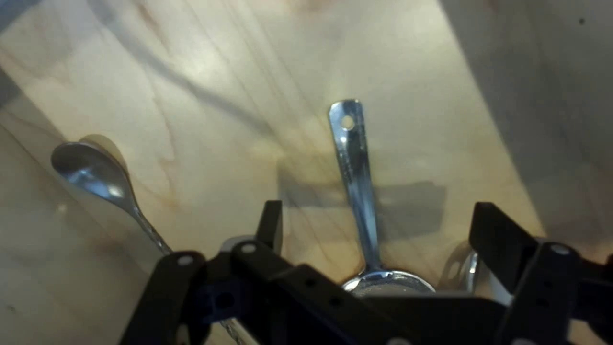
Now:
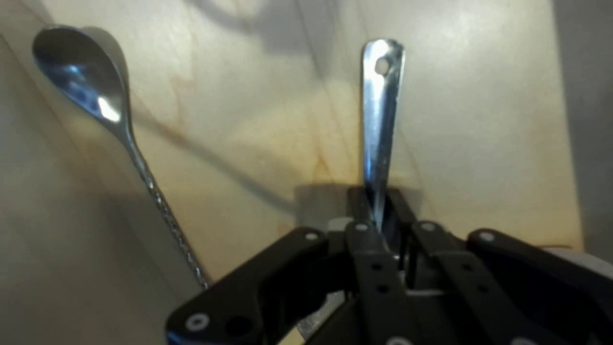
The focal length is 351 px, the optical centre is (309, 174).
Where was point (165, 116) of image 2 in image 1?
[161, 190]
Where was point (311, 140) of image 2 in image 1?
[281, 189]
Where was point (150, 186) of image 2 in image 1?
[159, 244]
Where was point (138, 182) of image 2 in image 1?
[146, 241]
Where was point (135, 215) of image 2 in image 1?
[153, 268]
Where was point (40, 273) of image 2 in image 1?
[84, 334]
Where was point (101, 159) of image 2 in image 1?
[118, 230]
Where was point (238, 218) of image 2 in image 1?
hidden
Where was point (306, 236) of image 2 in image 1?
on the gripper
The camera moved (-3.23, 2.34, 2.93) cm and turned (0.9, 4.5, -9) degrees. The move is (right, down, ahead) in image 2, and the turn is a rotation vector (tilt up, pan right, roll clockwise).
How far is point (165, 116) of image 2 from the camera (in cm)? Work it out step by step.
Match in image 1: (161, 190)
Lens distortion: small
With the camera's turn undone = (161, 190) rotated by (-0.9, -4.5, 9) degrees = (126, 170)
Shift in y = 170 - 116 = 54 px
Pixels from centre = 170 - 174 = -4 px
Depth = (focal length * move down - pixels from centre * move ahead) / shift = (351 * 2.34 - (-4) * 2.93) / 54 = (821.34 - (-11.72)) / 54 = 833.06 / 54 = 15.4 cm
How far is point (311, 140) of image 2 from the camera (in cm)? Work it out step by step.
Match in image 1: (281, 189)
Lens distortion: small
With the camera's turn undone = (281, 189) rotated by (-0.9, -4.5, 9) degrees = (251, 188)
Shift in x = 251 - 311 = -60 px
Pixels from centre = 251 - 309 = -58 px
Depth = (focal length * move right - pixels from centre * move ahead) / shift = (351 * (-3.23) - (-58) * 2.93) / (-60) = (-1133.73 - (-169.94)) / (-60) = -963.79 / (-60) = 16.1 cm
